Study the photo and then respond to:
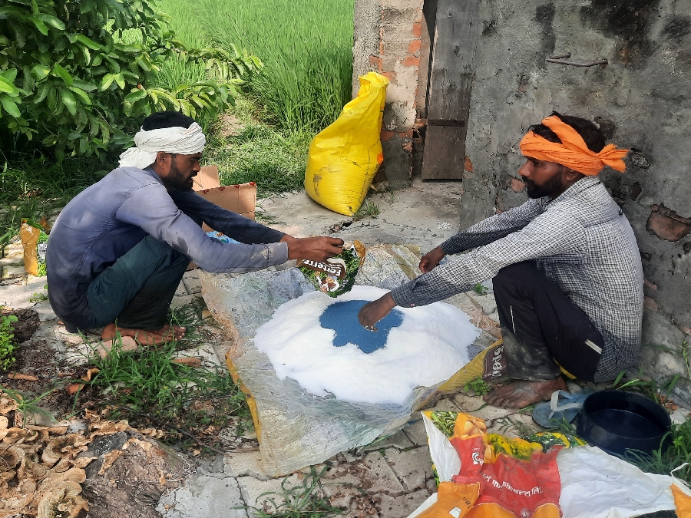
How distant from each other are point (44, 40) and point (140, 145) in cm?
121

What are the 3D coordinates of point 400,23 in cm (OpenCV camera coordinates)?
(40, -174, 445)

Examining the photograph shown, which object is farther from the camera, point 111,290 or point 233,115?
point 233,115

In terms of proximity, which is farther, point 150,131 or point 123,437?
point 150,131

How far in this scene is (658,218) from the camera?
236cm

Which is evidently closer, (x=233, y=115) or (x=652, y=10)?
(x=652, y=10)

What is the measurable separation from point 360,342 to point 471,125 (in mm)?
1575

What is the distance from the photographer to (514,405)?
2.40 m

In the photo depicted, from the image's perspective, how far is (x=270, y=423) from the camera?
224cm

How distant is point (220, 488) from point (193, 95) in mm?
2727

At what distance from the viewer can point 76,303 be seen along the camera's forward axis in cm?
266

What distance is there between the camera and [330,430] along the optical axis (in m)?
2.21

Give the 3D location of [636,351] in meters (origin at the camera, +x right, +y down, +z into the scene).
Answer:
(1.14, 0.36, 2.40)

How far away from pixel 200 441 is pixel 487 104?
227 centimetres

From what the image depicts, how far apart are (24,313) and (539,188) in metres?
2.53

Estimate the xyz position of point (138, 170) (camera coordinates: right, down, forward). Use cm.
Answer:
(-89, -38, 252)

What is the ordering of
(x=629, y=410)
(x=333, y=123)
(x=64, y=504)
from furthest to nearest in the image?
(x=333, y=123) → (x=629, y=410) → (x=64, y=504)

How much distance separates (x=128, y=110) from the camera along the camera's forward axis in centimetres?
372

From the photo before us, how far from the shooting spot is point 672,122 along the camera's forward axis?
224cm

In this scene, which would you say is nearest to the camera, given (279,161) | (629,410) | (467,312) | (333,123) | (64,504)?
(64,504)

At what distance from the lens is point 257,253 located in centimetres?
252

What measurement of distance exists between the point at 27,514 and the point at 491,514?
1.38 m

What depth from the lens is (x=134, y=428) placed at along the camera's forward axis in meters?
2.20
